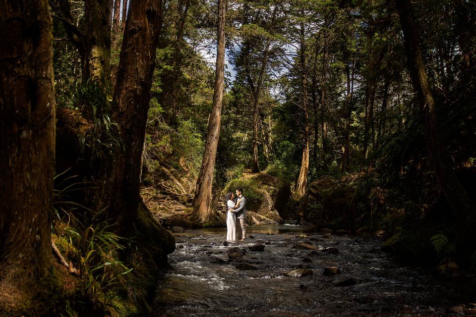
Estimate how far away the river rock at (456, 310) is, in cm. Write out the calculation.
Endpoints: (449, 310), (464, 310)
Physical size ≈ 20.3 cm
Apparent size = 464 − 449 = 15 px
Focal length ≈ 320 px
Distance from the camera = focal length × physical size ÷ apparent size = 320 × 20.3 ÷ 15 = 433.1 cm
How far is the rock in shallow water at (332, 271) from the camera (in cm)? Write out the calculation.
Endpoints: (322, 272), (340, 271)
Physical size ≈ 36.2 cm
Apparent size = √((340 − 322)² + (272 − 271)²) = 18 px
Distance from the camera = focal length × physical size ÷ apparent size = 320 × 36.2 ÷ 18 = 643.6 cm
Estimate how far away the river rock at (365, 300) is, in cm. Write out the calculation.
Endpoints: (353, 301), (375, 298)
Physical size ≈ 32.1 cm
Apparent size = √((375 − 353)² + (301 − 298)²) = 22 px
Distance from the camera = focal length × physical size ÷ apparent size = 320 × 32.1 ÷ 22 = 466.9 cm
